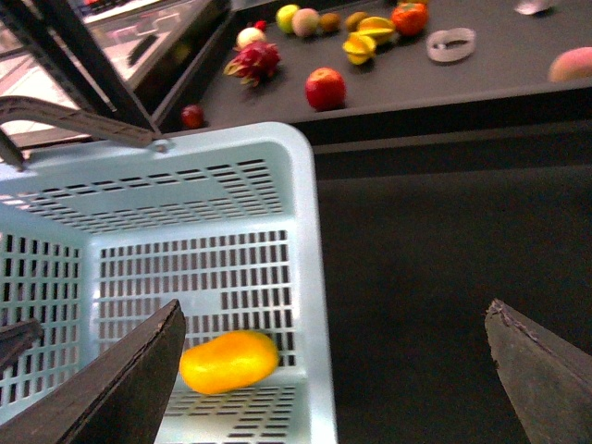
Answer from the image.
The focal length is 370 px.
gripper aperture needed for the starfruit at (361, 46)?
It measures about 6.9 cm.
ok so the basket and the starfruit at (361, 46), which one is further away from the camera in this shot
The starfruit is further.
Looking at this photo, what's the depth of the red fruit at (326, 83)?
Somewhere near 81.9 cm.
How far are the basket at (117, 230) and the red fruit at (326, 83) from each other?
55.1 cm
